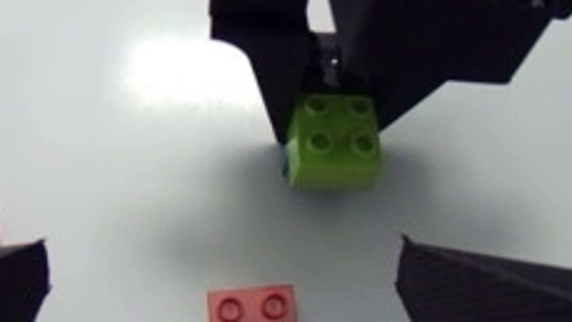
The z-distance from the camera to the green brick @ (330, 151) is 20.0 cm.
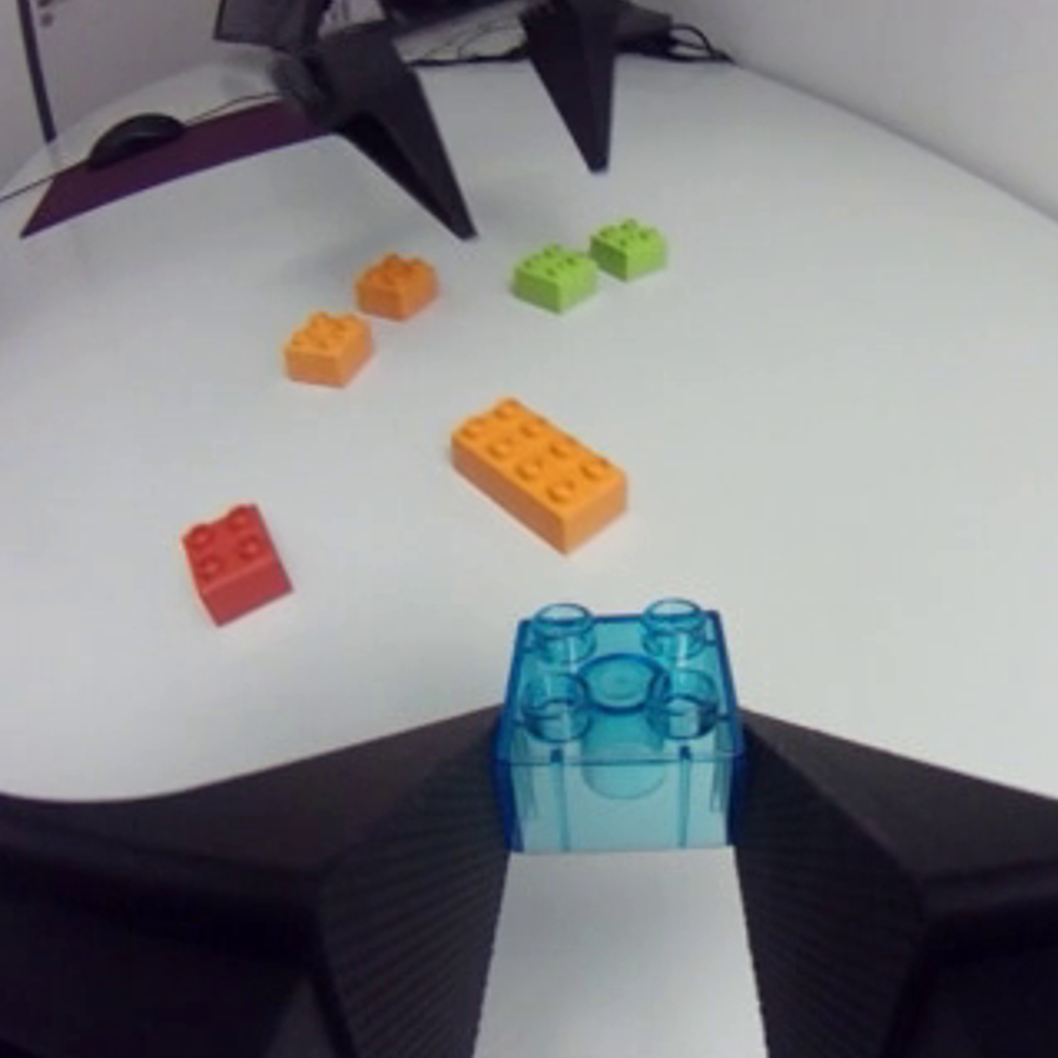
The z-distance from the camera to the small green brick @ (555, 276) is 36.6 cm.
